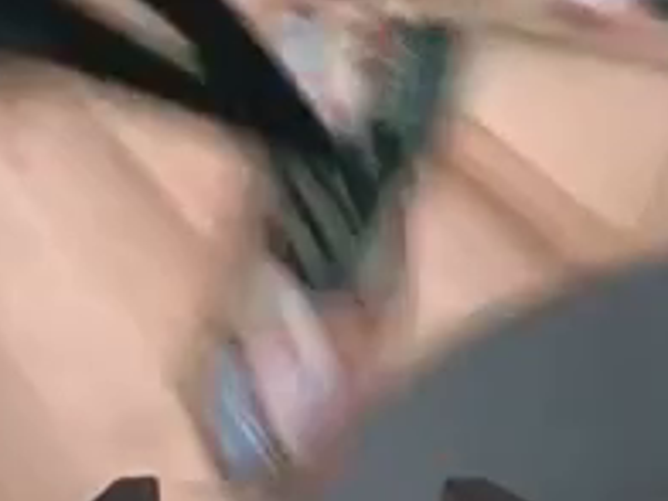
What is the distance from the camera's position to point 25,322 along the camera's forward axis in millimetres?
441

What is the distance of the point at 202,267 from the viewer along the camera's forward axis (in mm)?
398

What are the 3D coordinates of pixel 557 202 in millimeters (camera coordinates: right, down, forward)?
(63, -13, 333)

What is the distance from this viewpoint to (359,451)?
0.34 m

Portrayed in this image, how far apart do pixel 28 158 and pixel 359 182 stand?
32.4 centimetres

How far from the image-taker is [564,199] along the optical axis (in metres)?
0.33

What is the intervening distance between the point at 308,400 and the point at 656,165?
18.1cm

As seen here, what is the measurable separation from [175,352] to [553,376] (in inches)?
5.58

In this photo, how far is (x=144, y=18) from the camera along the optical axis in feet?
0.53

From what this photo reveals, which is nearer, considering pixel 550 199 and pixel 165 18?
pixel 165 18

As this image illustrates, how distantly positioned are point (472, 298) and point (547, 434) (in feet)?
0.16

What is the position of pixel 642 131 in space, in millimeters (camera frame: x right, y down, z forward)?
(85, -33, 325)

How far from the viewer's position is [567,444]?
31.0 cm

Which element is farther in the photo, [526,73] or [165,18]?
[526,73]

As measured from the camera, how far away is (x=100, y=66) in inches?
6.37

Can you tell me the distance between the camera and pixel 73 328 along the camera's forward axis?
426 millimetres

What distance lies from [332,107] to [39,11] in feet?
0.72

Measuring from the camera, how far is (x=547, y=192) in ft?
1.10

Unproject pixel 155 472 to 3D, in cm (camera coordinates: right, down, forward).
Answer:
(-6.4, 7.9, 38.7)
